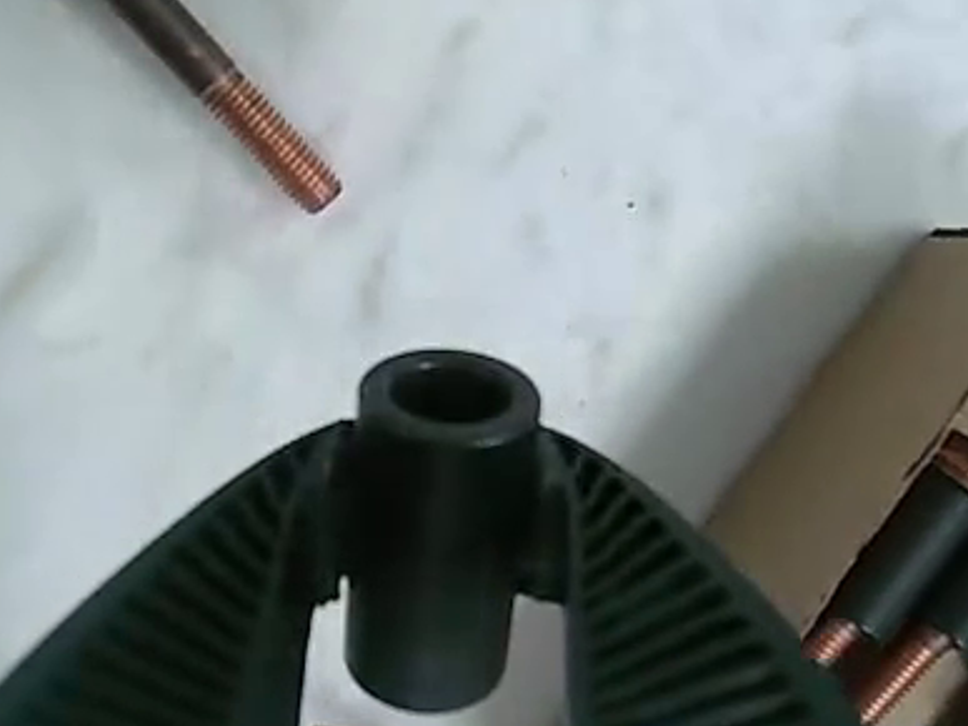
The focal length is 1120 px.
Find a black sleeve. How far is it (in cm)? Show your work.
Location: (441, 562)
Endpoints: (450, 351), (450, 709)
Size in the image = 709 - 351 = 358 px
Actual size ≈ 4.2 cm
Depth = focal length · actual size / size in the image = 1120 · 4.2 / 358 = 13.1 cm
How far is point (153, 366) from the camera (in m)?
0.21
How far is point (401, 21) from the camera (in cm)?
21.5
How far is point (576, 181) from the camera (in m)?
0.22
